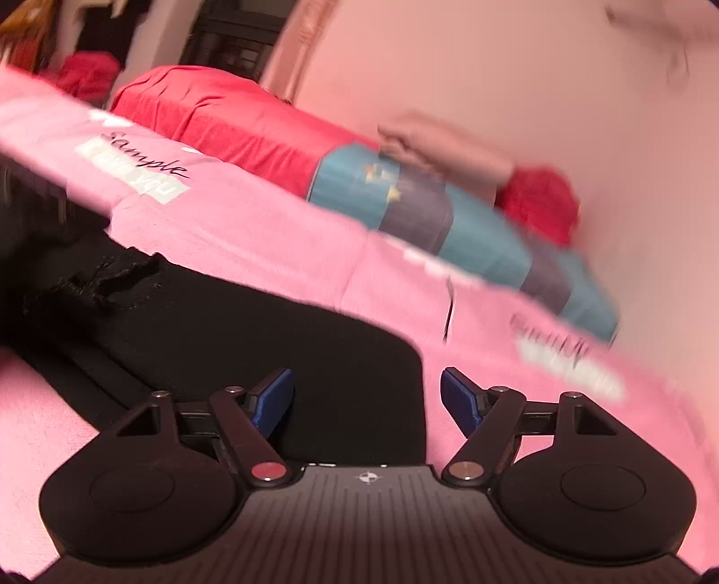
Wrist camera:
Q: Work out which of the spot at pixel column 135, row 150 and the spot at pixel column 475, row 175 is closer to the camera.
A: spot at pixel column 135, row 150
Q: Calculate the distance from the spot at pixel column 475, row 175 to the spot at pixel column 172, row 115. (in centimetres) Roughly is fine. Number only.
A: 97
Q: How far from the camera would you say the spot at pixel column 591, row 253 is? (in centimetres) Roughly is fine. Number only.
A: 114
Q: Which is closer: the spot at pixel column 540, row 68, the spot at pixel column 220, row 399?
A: spot at pixel column 220, row 399
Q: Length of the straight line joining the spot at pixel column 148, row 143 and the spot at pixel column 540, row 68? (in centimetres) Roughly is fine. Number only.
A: 144
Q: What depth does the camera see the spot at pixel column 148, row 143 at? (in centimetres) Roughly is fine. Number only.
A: 36
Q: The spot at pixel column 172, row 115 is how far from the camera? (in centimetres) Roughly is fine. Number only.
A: 75
